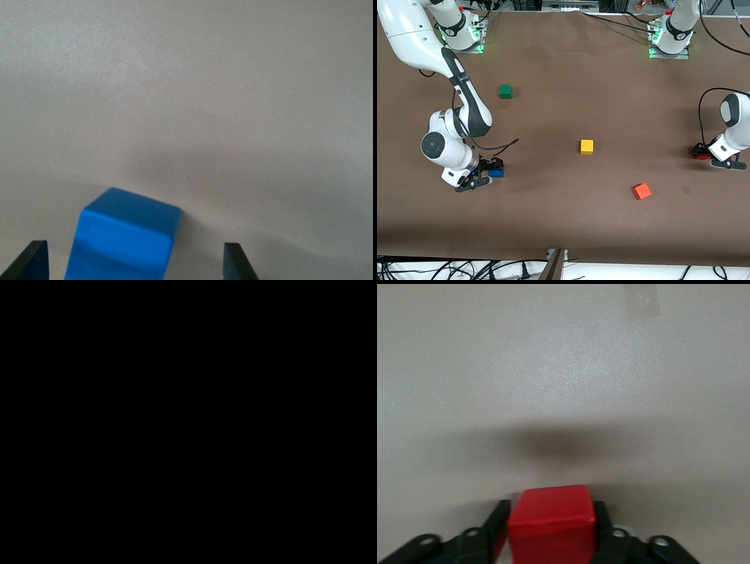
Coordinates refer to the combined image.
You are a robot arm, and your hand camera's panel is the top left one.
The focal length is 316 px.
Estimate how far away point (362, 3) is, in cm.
17.5
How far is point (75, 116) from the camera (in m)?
0.204
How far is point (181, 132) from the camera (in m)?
0.195
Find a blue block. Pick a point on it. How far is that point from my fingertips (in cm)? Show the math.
Where the fingertips would meet: pixel (139, 252), depth: about 16.4 cm
Blue block: pixel (121, 265), depth: about 15.4 cm
Ahead = object depth - fingertip depth = 15.4 - 16.4 = -1.0 cm
Right of the fingertips: about -0.8 cm
Down from the fingertips: about 0.3 cm
Straight-line distance = sqrt(ahead^2 + right^2 + down^2) = sqrt((-1.0)^2 + (-0.8)^2 + 0.3^2) = 1.3 cm
